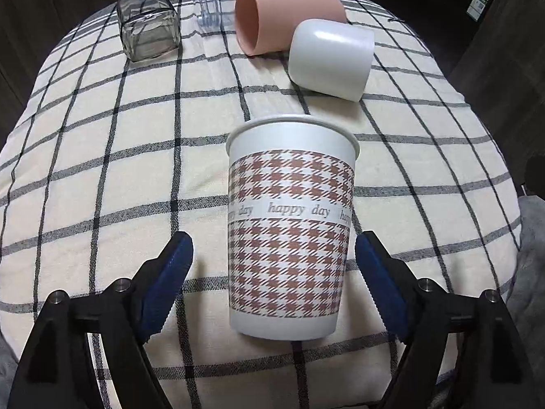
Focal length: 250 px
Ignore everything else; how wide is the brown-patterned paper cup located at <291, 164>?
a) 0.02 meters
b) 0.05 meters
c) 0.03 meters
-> b
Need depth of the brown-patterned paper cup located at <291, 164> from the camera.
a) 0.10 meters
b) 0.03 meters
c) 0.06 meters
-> a
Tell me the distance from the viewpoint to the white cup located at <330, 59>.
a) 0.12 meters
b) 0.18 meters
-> b
